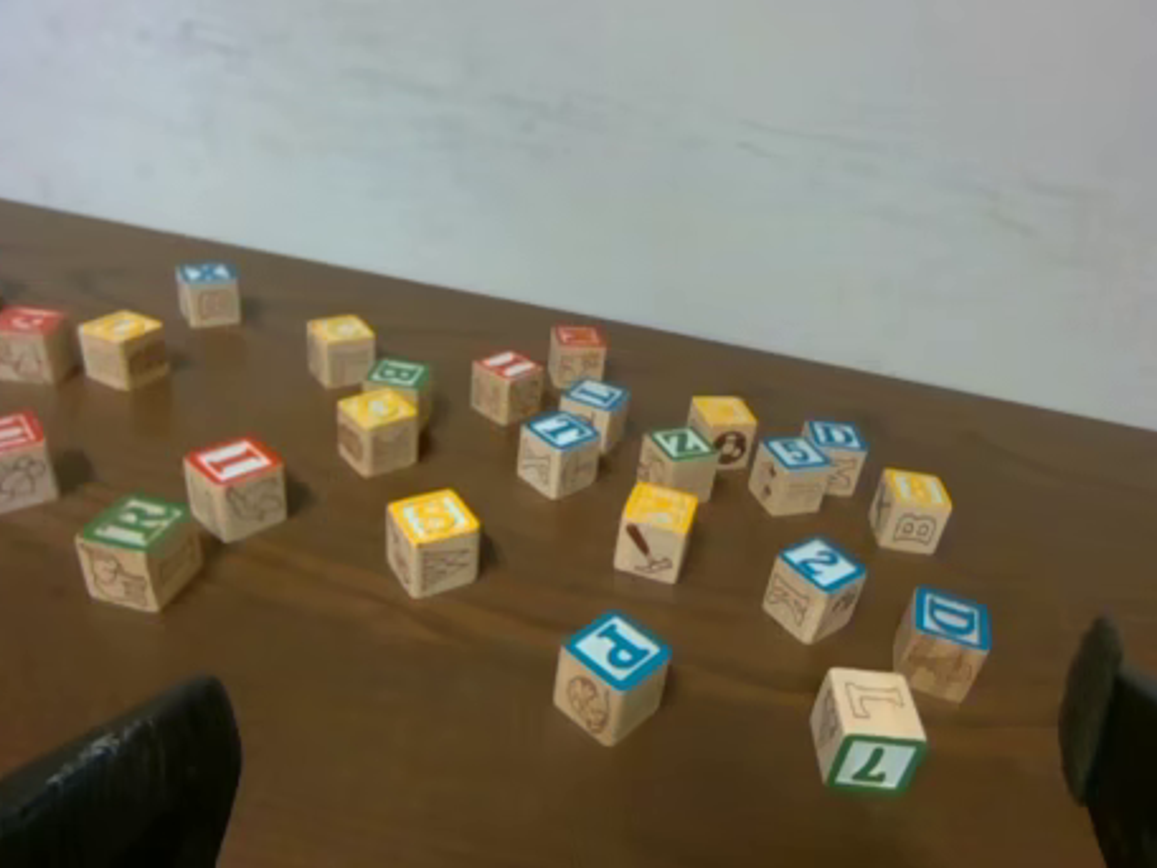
Q: If the camera had to dodge the cube at 140,539, which way should it dodge, right or left? Answer in JSON.
A: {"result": "right"}
Q: To separate the yellow block at 660,506 from the cube at 140,539 by inserting the gripper between them, on which side of the cube at 140,539 does it enter in the image, left or right? Answer in JSON.
A: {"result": "right"}
